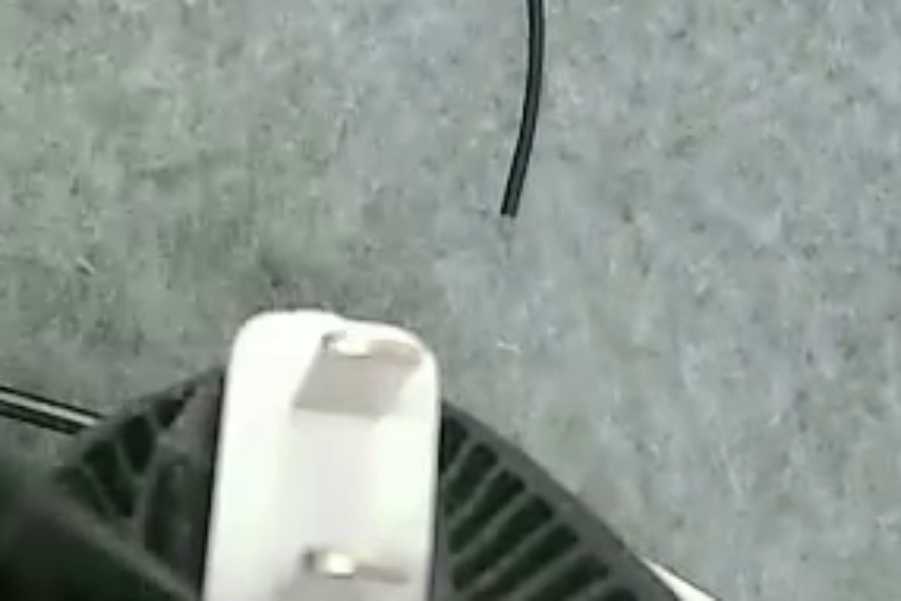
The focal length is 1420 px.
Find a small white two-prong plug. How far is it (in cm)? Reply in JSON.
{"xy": [322, 539], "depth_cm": 10.3}
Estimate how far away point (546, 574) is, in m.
0.10
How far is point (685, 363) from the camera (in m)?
0.33
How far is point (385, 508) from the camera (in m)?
0.10
